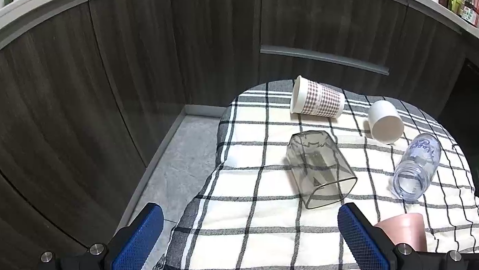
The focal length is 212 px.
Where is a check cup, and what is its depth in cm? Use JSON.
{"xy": [317, 102], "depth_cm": 35.9}
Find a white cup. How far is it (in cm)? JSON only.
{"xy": [385, 121], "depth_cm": 31.7}
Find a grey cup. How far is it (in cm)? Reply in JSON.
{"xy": [318, 169], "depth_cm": 23.8}
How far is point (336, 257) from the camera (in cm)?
21.0
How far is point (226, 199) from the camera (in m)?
0.27
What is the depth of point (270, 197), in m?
0.27
